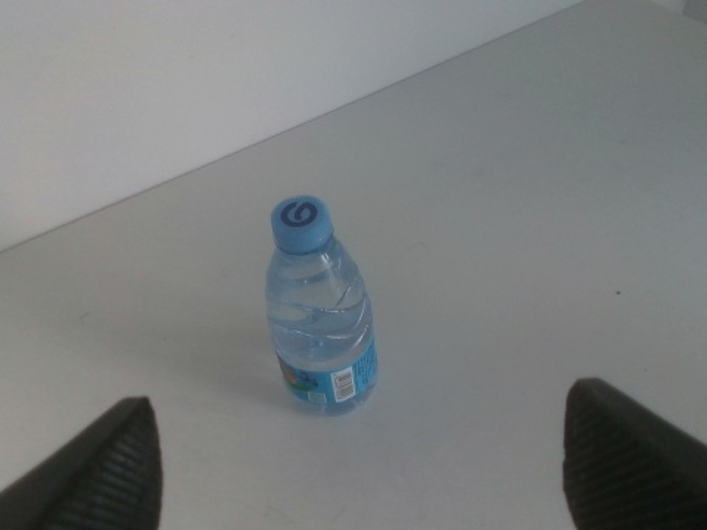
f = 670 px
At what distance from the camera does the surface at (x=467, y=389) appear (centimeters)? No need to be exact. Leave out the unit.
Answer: 46
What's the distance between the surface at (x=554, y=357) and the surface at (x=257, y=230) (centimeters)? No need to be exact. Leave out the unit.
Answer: 27
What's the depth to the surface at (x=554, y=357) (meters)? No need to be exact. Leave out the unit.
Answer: 0.47
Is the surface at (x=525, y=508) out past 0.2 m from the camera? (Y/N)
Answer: Y
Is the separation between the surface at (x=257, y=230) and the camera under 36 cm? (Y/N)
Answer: N
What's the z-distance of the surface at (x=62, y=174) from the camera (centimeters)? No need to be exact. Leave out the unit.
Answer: 59
